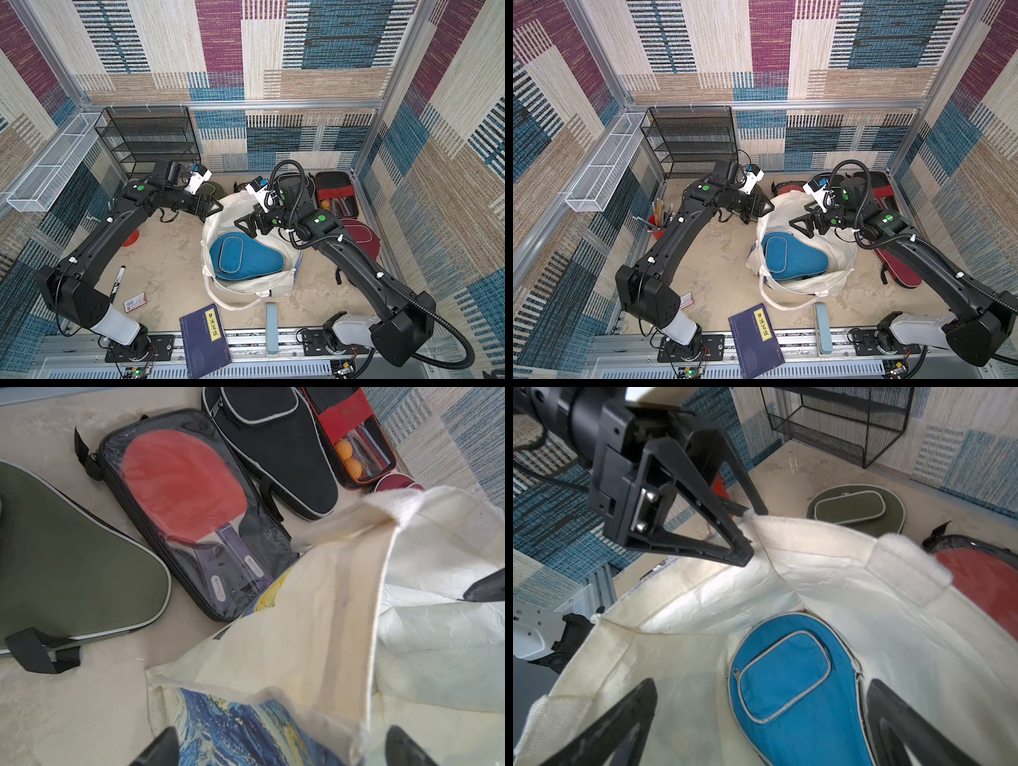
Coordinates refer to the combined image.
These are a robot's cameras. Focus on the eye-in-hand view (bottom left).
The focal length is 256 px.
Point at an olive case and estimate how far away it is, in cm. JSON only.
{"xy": [29, 560], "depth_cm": 26.5}
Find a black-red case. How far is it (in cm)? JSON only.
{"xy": [350, 433], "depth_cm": 52.1}
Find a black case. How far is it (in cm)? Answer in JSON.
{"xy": [275, 441], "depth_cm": 42.4}
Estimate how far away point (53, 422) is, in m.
0.320
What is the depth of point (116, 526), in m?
0.322
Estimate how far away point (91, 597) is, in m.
0.280
